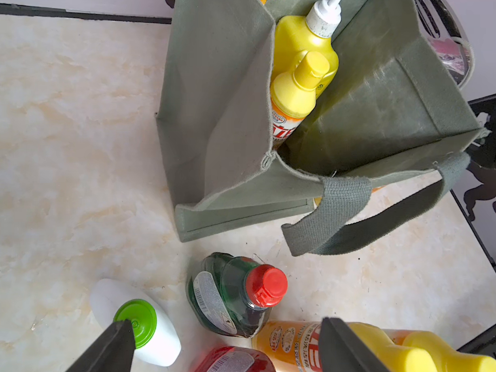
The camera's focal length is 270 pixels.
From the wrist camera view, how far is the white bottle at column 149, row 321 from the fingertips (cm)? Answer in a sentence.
Right now, the white bottle at column 149, row 321 is 11 centimetres from the gripper tips.
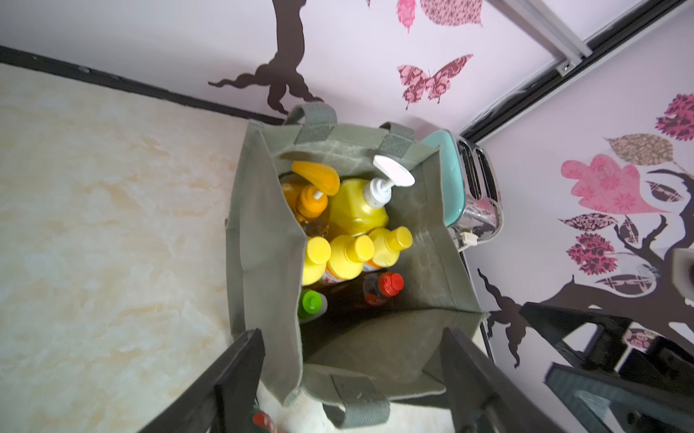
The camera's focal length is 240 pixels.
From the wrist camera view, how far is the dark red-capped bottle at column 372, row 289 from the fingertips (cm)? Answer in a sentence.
Right now, the dark red-capped bottle at column 372, row 289 is 26 centimetres from the gripper tips.
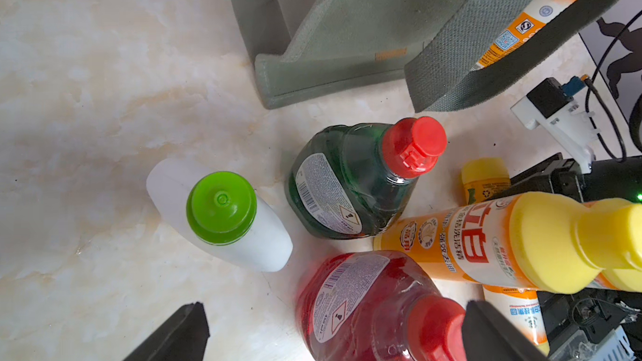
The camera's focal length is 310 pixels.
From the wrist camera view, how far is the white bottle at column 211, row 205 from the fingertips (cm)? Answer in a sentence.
Right now, the white bottle at column 211, row 205 is 6 centimetres from the gripper tips.
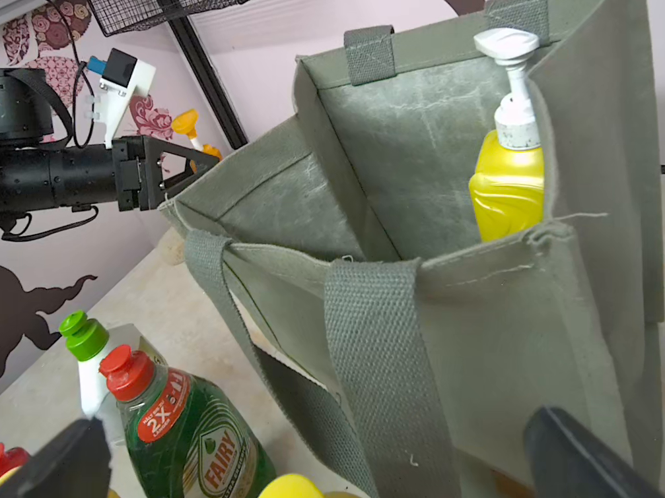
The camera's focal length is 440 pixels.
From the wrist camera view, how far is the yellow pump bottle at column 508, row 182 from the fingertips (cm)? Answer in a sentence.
Right now, the yellow pump bottle at column 508, row 182 is 23 centimetres from the gripper tips.
